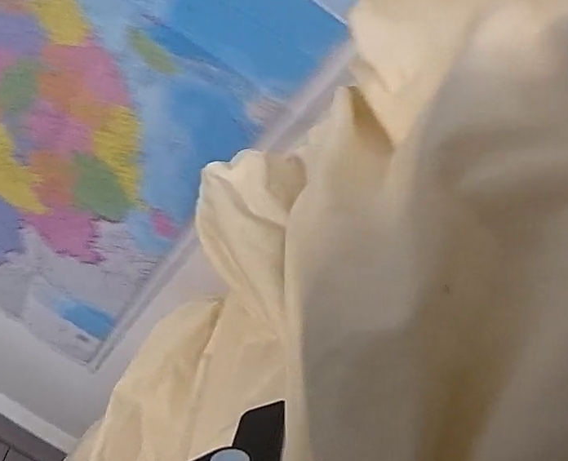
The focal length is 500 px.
Find the distance between the spot at pixel 108,231 and the camera. (in cm)

Roughly 53.3 centimeters from the viewpoint.

What's the spatial distance between the spot at pixel 193,157 and the spot at pixel 108,231? (in cm)

It comes to 17.7 centimeters.

farther from camera: the spot at pixel 143,110 or the spot at pixel 237,59?

The more distant is the spot at pixel 143,110.

